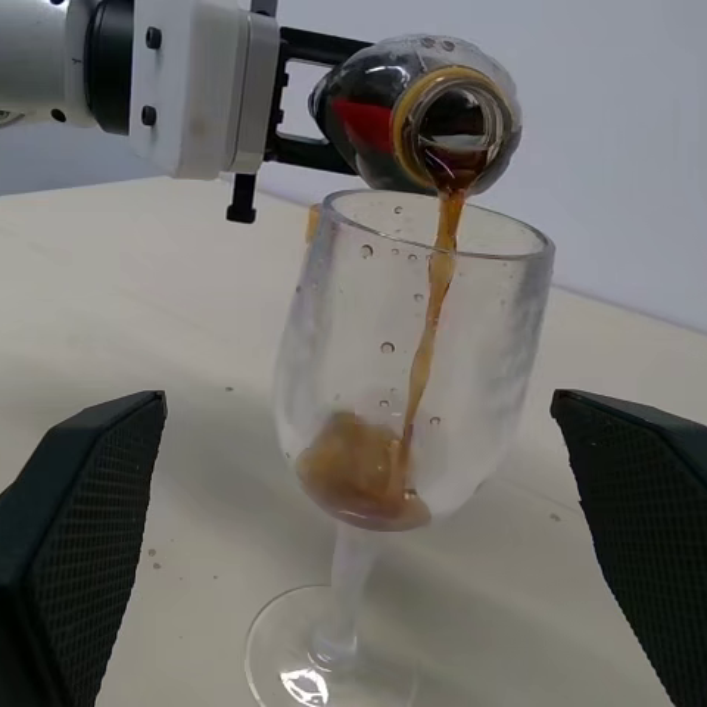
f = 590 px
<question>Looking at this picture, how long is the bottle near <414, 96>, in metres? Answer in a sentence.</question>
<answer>The length of the bottle near <414, 96> is about 0.06 m.</answer>
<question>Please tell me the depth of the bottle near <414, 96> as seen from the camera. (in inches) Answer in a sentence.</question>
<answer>Seen from the camera, the bottle near <414, 96> lies at a depth of 6 in.</answer>
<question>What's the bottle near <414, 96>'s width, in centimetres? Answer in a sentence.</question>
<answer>The true width of the bottle near <414, 96> is 4 cm.</answer>
